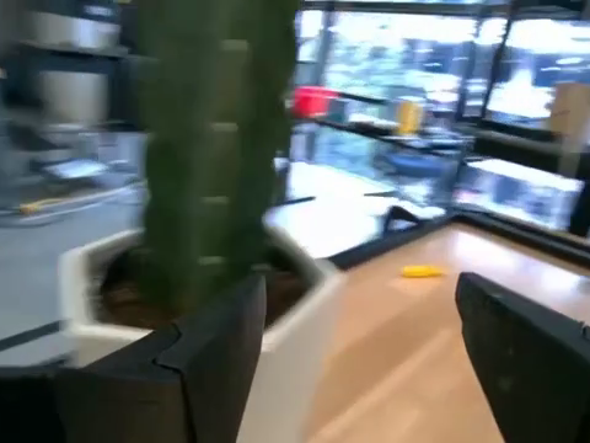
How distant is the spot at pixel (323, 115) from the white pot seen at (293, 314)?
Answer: Around 222.6 cm.
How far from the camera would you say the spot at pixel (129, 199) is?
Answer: Its depth is about 292.0 cm.
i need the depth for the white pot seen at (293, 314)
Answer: Depth: 18.4 cm.
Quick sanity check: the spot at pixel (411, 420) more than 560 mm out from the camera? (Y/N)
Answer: N
